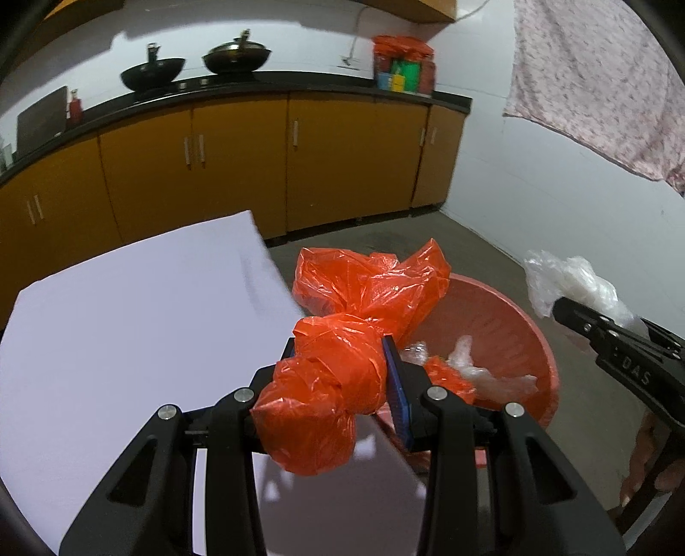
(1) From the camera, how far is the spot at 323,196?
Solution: The spot at 323,196 appears at a camera distance of 1.221 meters.
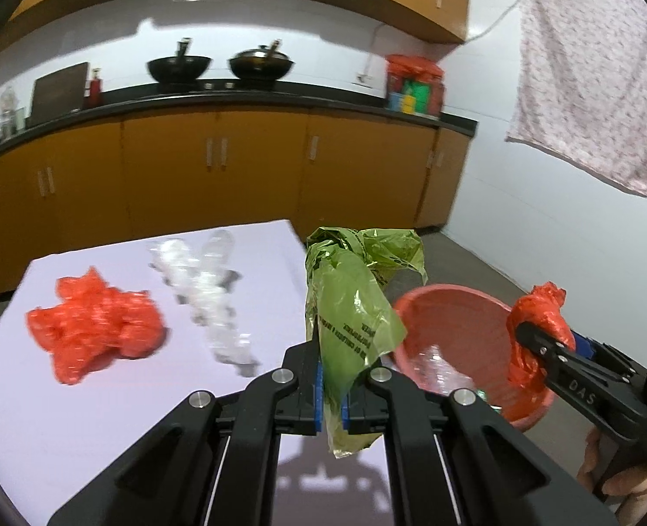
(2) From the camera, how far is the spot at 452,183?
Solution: The spot at 452,183 appears at a camera distance of 1.597 meters.
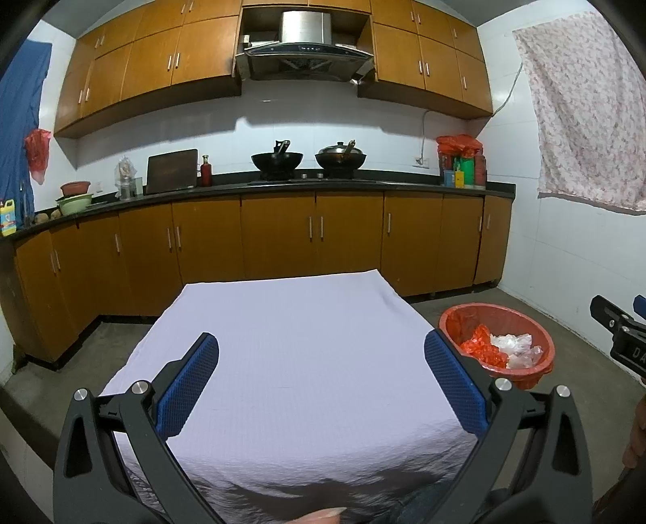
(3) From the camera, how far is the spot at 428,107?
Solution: The spot at 428,107 appears at a camera distance of 1.684 meters.
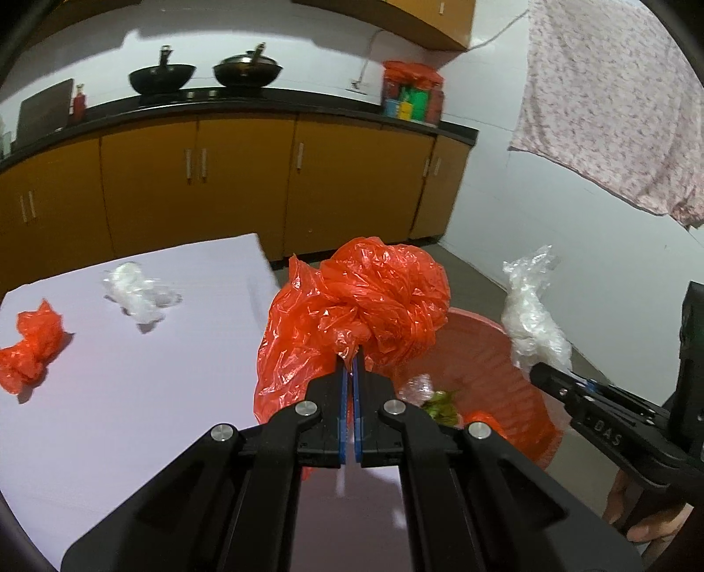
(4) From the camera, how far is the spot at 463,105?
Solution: The spot at 463,105 appears at a camera distance of 1.403 meters.
